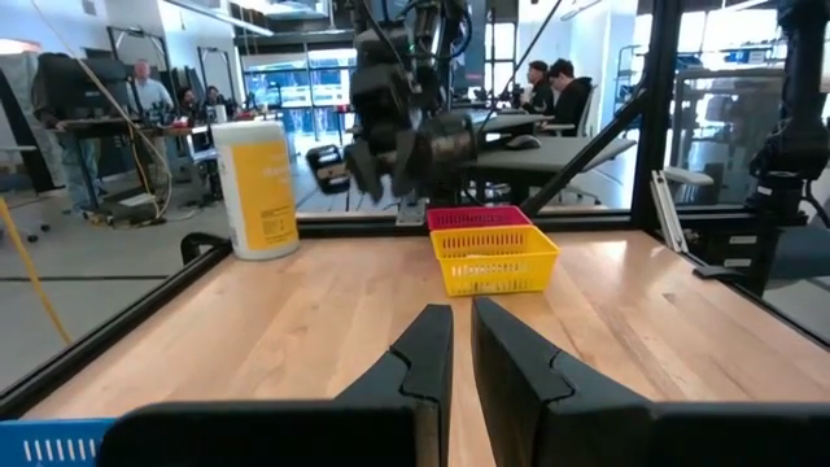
Tell me whether the blue tray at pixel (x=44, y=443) is left or right of the end effector. Tell me briefly.
Should be left.
In the wrist-mounted camera's picture, how far above or below the tool's aim does the blue tray appear, in inches? Tell me briefly.
A correction of 6.3 inches down.
How much does the wrist need to advance for the fingertips to be even with the blue tray, in inches? Tell me briefly.
Something like 4.4 inches.
